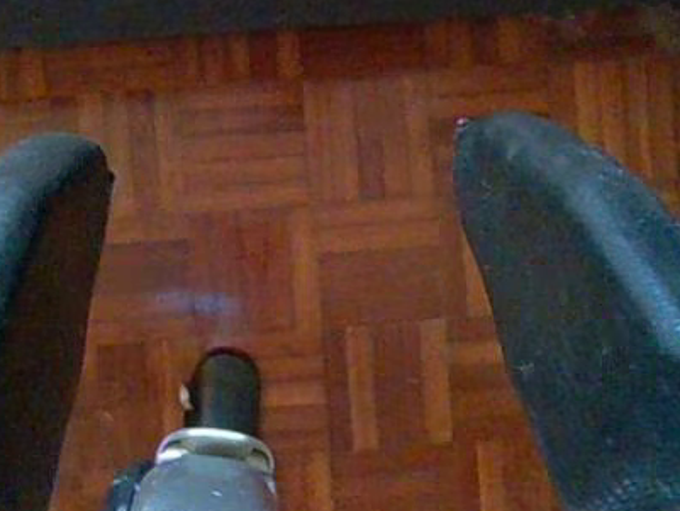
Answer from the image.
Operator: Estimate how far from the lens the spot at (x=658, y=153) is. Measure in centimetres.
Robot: The depth is 75.0 centimetres.
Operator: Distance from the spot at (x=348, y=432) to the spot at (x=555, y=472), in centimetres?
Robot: About 66.9 centimetres.
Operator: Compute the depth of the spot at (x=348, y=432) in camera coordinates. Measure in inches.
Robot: It's about 28.6 inches away.
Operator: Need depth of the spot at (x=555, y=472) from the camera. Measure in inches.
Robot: I'd say 3.1 inches.
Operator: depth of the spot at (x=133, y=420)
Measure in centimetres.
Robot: Approximately 70.3 centimetres.
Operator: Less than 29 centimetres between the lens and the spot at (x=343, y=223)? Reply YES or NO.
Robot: NO
